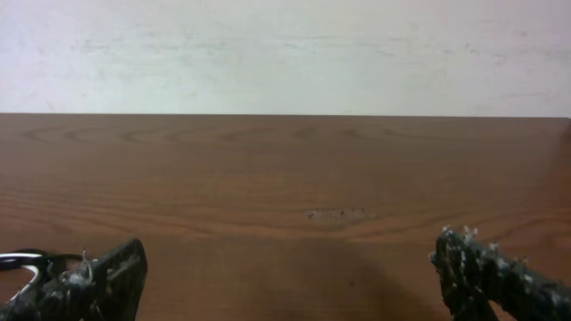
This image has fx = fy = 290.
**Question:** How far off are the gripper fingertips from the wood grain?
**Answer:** ~33.2 centimetres

